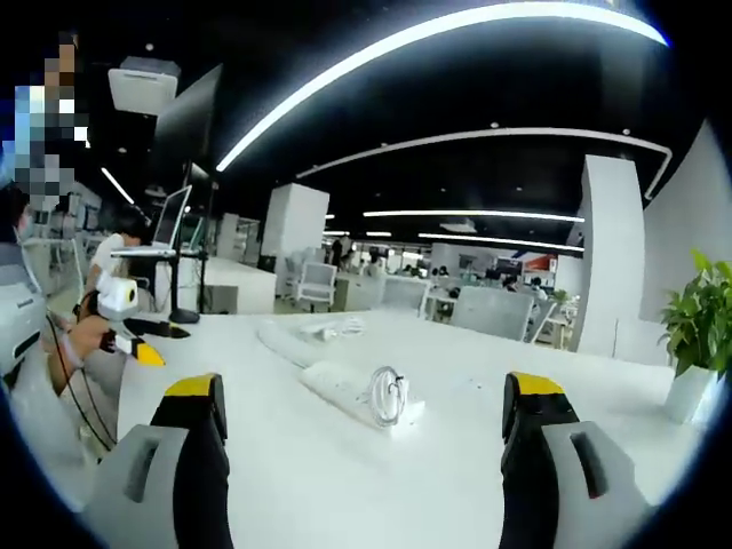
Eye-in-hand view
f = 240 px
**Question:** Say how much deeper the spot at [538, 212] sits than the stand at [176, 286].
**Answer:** Around 2.44 m.

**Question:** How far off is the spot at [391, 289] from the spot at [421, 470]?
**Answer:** Around 1.85 m.

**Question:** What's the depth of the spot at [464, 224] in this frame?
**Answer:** Around 4.18 m.

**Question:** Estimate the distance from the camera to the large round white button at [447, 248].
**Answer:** There isn't a large round white button in this view.

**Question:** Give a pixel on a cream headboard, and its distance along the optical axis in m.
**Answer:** I don't see the cream headboard anywhere in the frame.

